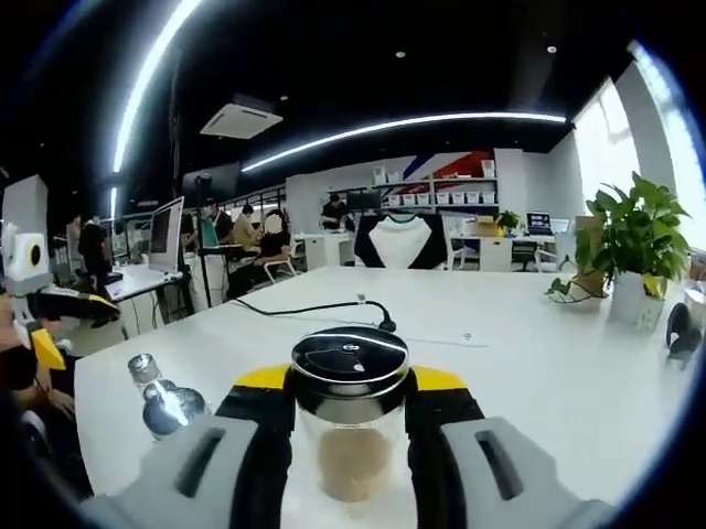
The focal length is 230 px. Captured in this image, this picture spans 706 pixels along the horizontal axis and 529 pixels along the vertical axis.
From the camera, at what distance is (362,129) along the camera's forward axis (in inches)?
136.80

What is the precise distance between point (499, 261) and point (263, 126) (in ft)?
11.79

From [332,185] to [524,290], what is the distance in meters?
5.48

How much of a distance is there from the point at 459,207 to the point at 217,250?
4.38 meters

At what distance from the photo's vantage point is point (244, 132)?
2.88 m

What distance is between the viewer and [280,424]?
0.194 ft

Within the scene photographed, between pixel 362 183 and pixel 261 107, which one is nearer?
pixel 261 107

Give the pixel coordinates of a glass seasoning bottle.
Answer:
(351, 441)

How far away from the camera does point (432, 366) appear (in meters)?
0.33

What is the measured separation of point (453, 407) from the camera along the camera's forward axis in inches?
2.51

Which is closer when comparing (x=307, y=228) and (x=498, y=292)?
(x=498, y=292)

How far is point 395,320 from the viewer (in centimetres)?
51.6

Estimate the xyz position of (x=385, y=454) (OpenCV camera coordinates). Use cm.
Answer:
(2.0, 10.8, 9.7)

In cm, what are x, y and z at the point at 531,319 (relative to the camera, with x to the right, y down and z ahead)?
(42.0, 12.8, 40.6)

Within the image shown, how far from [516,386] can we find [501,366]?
55mm

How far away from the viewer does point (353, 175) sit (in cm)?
539.8

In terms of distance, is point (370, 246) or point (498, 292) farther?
point (370, 246)

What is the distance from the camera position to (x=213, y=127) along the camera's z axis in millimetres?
2425
